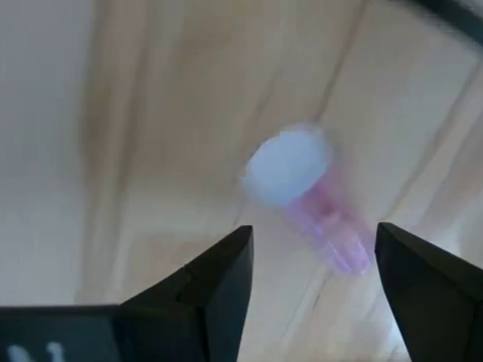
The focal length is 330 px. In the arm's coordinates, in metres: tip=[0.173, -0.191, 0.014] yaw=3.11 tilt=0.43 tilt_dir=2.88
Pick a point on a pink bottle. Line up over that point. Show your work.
Pink bottle: at (305, 196)
Spot straight below the gripper: (288, 206)
Offset right in the picture ≈ 0.007 m
Offset up in the picture ≈ 0.003 m
Picture right, in the arm's axes = (cos(yaw), sin(yaw)) = (cos(3.11), sin(3.11)) = (-1.000, 0.032)
Picture up, in the arm's axes = (-sin(yaw), cos(yaw)) = (-0.032, -1.000)
Move = offset right × picture right + offset up × picture up = 0.007 × (-1.000, 0.032) + 0.003 × (-0.032, -1.000) = (-0.007, -0.003) m
Target = tip + move = (0.173, -0.191) + (-0.007, -0.003) = (0.166, -0.194) m
Length of the move = √((-0.007)² + (-0.003)²) = 0.008 m
Lined up before the move (within 0.02 m)? 0.008 < 0.02, so yes
